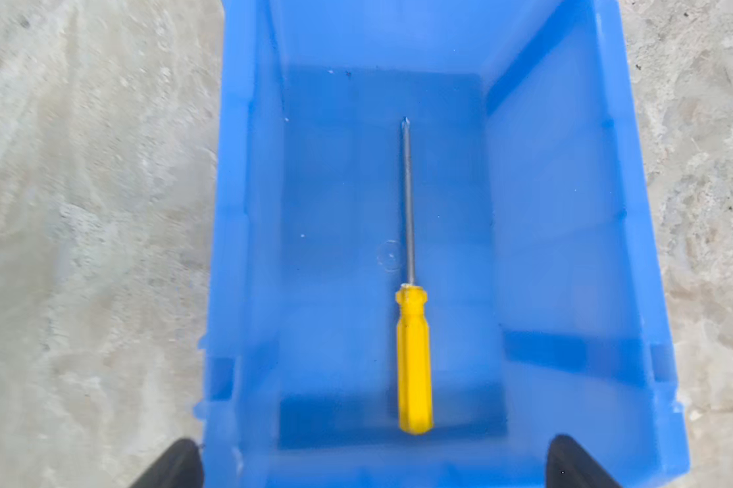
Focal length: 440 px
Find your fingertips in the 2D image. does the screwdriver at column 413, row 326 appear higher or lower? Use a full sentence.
In the 2D image, the screwdriver at column 413, row 326 appears higher than the fingertips.

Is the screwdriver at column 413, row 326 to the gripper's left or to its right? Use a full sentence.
For alignment with the screwdriver at column 413, row 326, the direction of travel is right.

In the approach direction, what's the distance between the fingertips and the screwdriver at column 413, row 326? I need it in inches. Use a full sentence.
For the fingertips to be even with the screwdriver at column 413, row 326, the arm must advance 4.8 inches.

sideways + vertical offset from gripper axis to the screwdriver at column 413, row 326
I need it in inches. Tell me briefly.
It's 0.9 inches to the right and 2.9 inches down.

